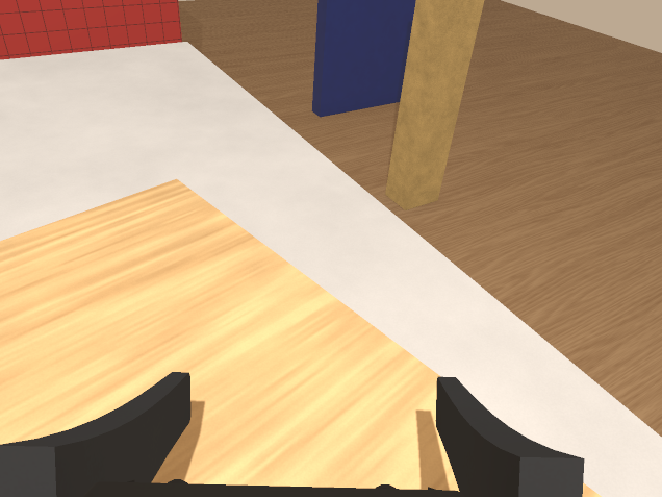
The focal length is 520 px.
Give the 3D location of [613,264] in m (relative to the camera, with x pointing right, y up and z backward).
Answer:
(1.009, -0.056, -1.877)

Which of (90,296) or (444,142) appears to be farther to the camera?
(444,142)

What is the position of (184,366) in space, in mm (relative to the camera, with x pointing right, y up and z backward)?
(-60, -48, -214)

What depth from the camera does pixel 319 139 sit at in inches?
98.15

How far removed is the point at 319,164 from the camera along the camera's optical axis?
1.174 feet

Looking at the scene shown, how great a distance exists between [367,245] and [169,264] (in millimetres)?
105

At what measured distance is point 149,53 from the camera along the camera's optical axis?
507mm

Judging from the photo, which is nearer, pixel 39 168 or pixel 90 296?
pixel 90 296

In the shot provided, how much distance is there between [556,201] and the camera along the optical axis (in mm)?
2194

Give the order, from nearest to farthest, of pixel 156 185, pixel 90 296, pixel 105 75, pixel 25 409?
pixel 25 409 → pixel 90 296 → pixel 156 185 → pixel 105 75

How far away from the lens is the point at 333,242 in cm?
28.9

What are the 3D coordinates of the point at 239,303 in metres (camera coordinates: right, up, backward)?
(-0.043, -0.026, -0.245)

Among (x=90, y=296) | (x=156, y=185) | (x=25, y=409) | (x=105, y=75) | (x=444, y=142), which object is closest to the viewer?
(x=25, y=409)

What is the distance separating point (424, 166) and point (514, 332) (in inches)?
69.67

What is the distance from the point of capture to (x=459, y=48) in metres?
1.724

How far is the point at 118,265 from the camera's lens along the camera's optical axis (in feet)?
0.853

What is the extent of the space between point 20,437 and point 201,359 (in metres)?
0.068

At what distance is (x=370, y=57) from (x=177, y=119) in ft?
7.975

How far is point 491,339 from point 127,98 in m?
0.339

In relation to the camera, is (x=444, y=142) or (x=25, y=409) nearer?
(x=25, y=409)

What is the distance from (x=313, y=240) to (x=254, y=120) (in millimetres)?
158

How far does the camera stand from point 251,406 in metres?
0.201

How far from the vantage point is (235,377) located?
8.32 inches
